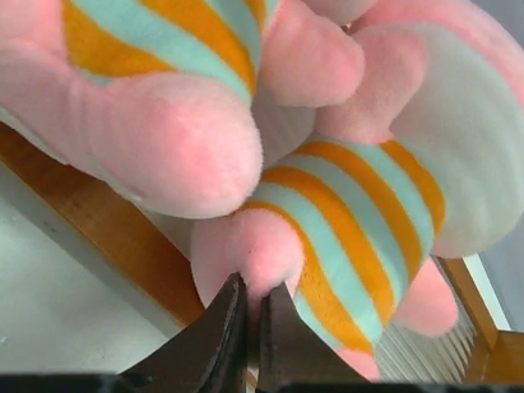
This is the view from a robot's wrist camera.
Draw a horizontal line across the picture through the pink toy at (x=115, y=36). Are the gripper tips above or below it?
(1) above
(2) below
2
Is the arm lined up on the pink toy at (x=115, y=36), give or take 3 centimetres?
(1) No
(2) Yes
1
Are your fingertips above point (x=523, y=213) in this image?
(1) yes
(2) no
2
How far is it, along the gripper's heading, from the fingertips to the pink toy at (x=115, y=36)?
1.6 centimetres
